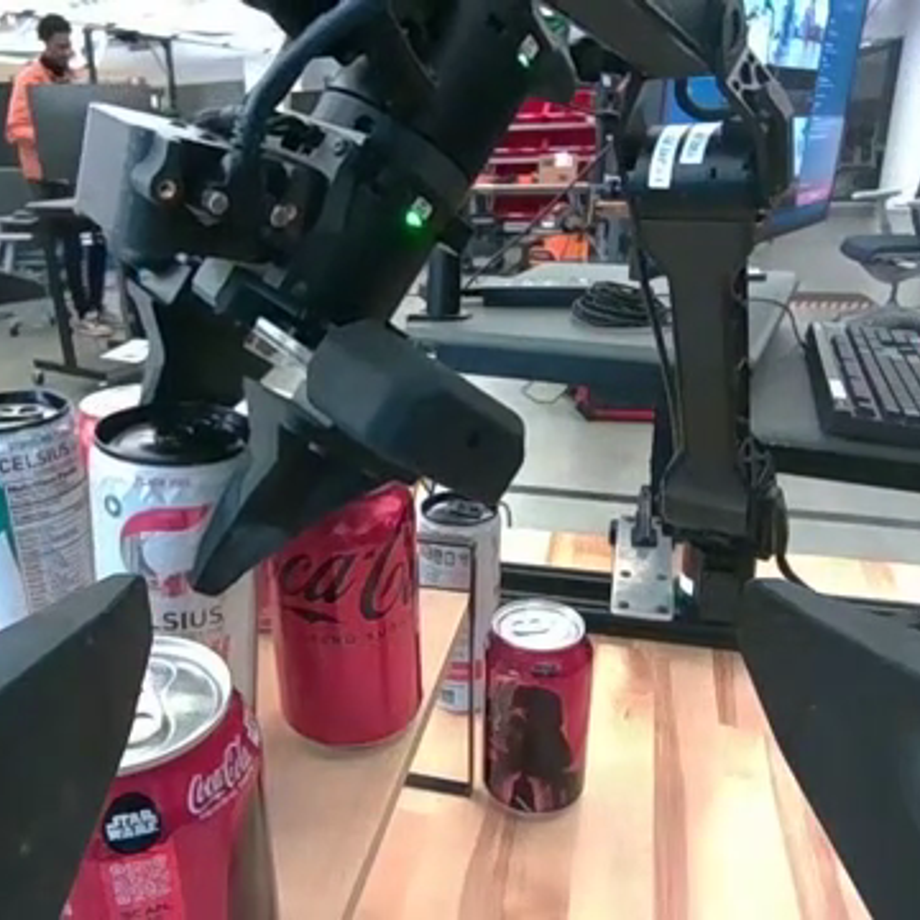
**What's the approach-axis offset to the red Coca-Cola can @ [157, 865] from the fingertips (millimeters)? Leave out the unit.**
51

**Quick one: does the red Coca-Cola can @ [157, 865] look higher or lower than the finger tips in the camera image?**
lower

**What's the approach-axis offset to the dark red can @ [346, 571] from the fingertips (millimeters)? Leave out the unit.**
198

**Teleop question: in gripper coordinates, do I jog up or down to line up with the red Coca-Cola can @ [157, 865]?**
down

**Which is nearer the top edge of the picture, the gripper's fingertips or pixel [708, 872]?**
the gripper's fingertips

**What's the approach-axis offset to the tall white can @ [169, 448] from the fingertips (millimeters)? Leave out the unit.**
156

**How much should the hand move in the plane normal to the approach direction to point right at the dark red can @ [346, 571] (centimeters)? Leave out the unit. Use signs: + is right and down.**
[-2.1, 9.5]

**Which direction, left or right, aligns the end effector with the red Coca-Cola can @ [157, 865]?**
left

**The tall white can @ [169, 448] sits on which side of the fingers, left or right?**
left

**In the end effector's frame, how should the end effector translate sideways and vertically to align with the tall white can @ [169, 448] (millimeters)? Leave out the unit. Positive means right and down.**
[-76, 30]

